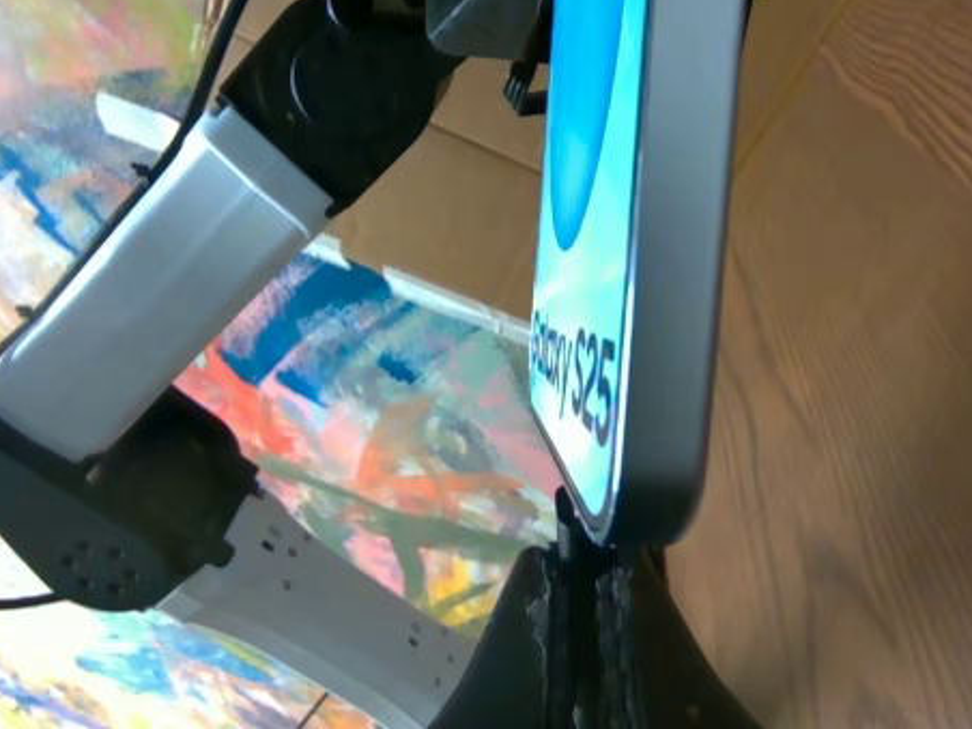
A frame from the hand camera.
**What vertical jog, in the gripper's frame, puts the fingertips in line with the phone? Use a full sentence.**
Seen from the wrist camera, the phone sits off the gripper axis vertically, at 0.044 metres up.

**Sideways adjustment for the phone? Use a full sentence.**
With respect to the gripper tips, the lateral displacement of the phone is 0.007 metres right.

